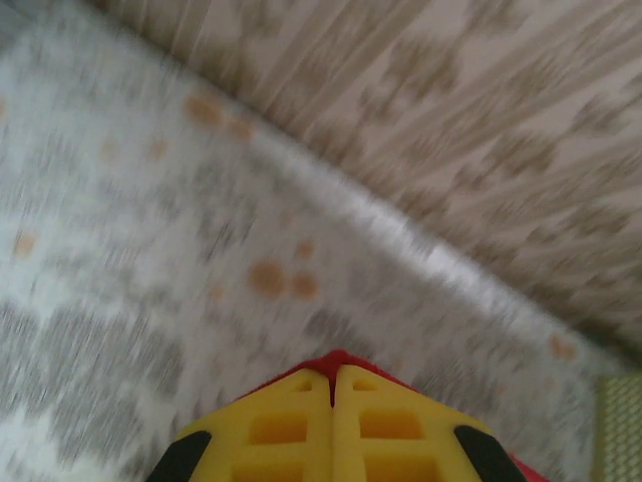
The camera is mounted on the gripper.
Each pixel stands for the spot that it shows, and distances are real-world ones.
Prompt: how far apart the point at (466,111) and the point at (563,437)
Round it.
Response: Roughly 20 inches

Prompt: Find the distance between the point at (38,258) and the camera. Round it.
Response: Roughly 11 inches

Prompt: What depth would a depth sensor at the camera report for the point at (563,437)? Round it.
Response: Roughly 22 inches

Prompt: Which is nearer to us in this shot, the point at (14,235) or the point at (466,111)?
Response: The point at (14,235)

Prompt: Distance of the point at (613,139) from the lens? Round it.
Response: Roughly 14 inches

